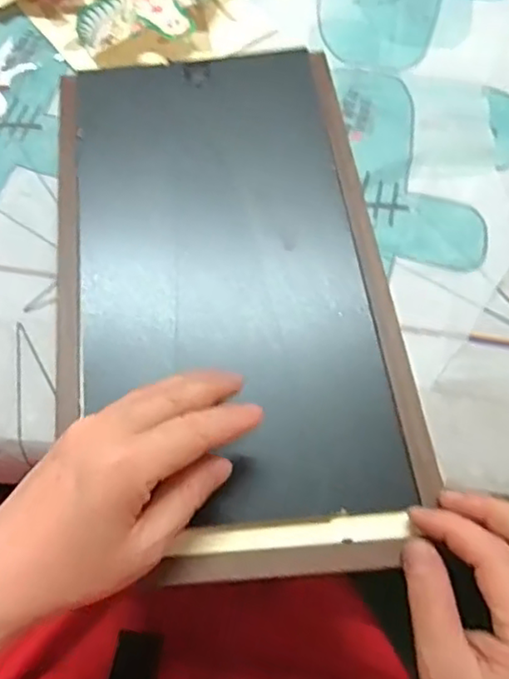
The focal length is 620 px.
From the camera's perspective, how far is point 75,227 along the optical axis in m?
0.386

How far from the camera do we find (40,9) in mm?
526

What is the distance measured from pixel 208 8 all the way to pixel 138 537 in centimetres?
46.8

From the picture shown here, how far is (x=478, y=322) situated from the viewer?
430mm

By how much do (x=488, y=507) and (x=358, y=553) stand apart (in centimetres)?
6.6

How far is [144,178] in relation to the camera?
0.402 m

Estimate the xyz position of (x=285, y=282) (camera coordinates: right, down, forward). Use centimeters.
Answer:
(1.7, -3.6, 38.4)

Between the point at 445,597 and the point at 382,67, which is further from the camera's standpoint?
the point at 382,67

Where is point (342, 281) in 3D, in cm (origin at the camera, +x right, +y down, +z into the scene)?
(5.1, -3.7, 38.6)

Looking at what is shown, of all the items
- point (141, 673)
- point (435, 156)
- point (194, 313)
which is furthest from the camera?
point (435, 156)

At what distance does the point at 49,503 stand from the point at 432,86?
44.2cm

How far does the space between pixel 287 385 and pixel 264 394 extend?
0.014 metres

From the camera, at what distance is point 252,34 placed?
52.9 cm

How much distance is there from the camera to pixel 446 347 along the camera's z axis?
42.2cm

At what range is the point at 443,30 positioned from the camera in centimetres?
54.4

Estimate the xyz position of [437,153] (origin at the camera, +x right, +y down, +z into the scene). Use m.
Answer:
(0.137, -0.144, 0.484)

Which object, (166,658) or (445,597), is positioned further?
(166,658)

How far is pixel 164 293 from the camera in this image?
14.78 inches

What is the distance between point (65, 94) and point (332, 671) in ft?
1.464

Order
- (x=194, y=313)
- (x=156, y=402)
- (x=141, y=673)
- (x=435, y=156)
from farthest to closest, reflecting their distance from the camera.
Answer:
(x=435, y=156)
(x=141, y=673)
(x=194, y=313)
(x=156, y=402)

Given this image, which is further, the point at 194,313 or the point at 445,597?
the point at 194,313

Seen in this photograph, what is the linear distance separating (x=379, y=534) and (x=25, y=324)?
0.823 feet

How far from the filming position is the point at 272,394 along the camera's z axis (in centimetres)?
36.1
